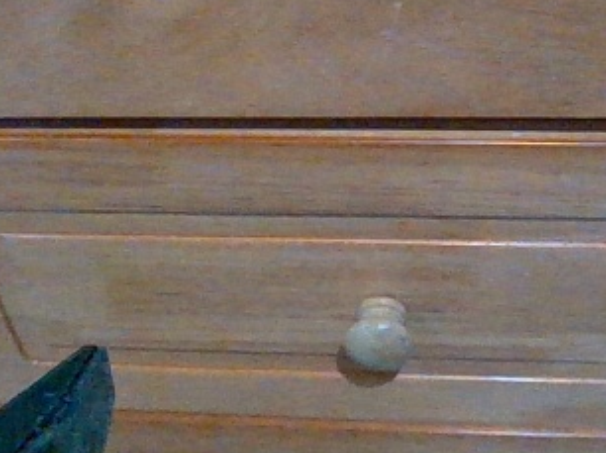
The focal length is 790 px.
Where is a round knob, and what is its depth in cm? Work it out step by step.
Location: (379, 343)
Opposite edges: (379, 297), (379, 370)
Size in the image = 370 − 297 = 73 px
True size ≈ 2.5 cm
Depth = focal length × true size / size in the image = 790 × 2.5 / 73 = 27.1 cm
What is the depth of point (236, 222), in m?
0.265
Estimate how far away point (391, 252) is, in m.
0.268
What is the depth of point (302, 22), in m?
0.216
